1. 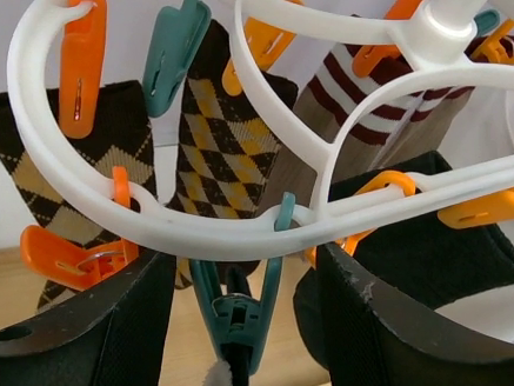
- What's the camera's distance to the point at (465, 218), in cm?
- About 21.7 centimeters.
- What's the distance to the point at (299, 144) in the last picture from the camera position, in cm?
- About 13.8 centimeters.
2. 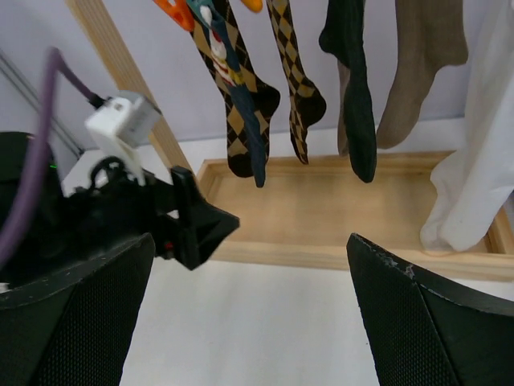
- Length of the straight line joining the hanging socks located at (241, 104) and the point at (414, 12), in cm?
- About 22.9 centimeters.
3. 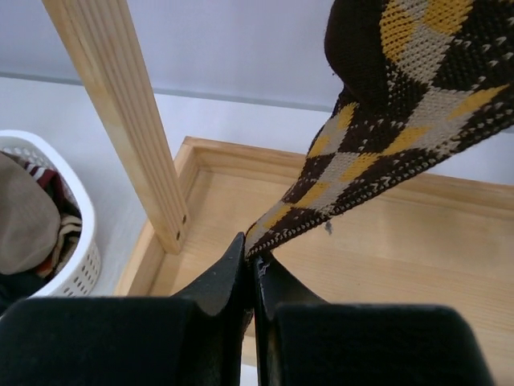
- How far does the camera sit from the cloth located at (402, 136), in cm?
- About 9.4 centimeters.
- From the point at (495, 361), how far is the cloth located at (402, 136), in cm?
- About 32.9 centimeters.
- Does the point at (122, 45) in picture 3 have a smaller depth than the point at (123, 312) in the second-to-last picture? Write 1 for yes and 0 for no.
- 0
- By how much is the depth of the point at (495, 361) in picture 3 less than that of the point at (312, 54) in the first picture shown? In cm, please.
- 36.5 centimeters.
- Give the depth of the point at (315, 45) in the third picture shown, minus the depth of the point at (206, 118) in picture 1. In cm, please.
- 18.7 centimeters.
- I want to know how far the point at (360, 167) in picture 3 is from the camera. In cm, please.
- About 10.3 centimeters.
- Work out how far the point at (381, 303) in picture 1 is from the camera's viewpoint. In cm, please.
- About 9.3 centimeters.
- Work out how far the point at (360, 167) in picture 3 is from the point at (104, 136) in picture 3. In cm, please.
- About 46.7 centimeters.
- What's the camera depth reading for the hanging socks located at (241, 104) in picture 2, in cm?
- About 35.3 centimeters.
